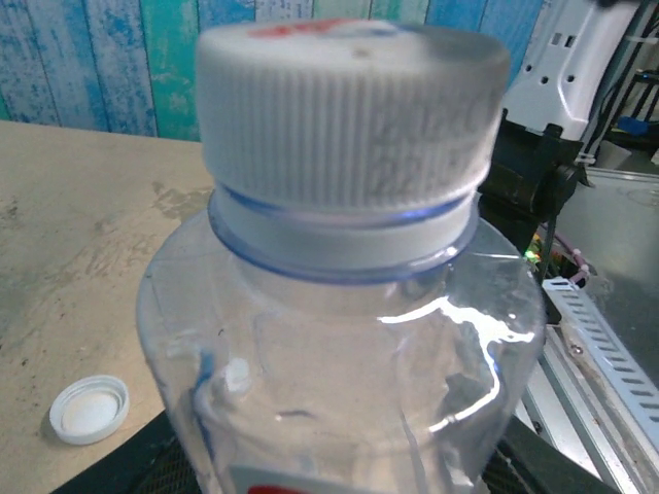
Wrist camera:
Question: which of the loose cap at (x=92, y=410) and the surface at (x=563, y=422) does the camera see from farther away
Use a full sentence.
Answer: For the loose cap at (x=92, y=410) versus the surface at (x=563, y=422), the deeper object is the surface at (x=563, y=422).

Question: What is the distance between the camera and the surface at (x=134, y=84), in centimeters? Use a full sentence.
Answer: From where the picture was taken, the surface at (x=134, y=84) is about 62 centimeters away.

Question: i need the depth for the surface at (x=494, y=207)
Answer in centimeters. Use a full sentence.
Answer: The camera is separated from the surface at (x=494, y=207) by 37 centimeters.

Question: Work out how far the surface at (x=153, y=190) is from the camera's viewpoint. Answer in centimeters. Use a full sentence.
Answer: Measured from the camera, the surface at (x=153, y=190) is 47 centimeters away.

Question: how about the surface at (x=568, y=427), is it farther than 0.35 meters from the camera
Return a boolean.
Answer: False

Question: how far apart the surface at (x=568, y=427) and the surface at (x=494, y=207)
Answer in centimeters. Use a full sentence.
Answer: The actual distance between the surface at (x=568, y=427) and the surface at (x=494, y=207) is close to 19 centimeters.

